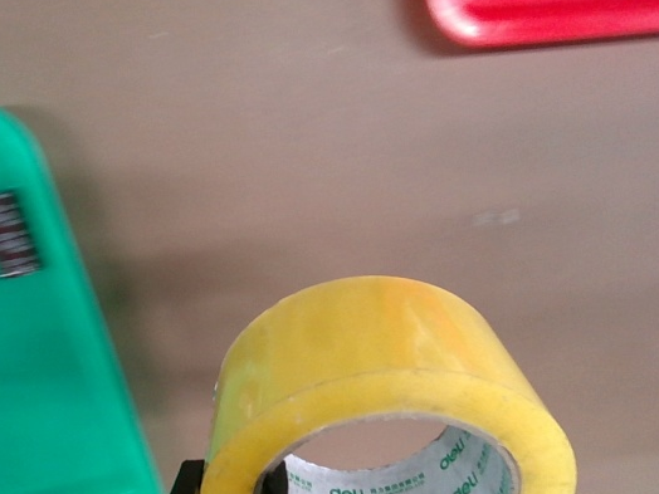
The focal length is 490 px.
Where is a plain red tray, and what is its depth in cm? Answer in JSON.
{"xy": [474, 20], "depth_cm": 29.9}
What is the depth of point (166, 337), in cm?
35.6
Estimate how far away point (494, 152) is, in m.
0.34
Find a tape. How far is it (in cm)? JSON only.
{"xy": [356, 348], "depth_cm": 12.7}
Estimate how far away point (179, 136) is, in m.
0.31
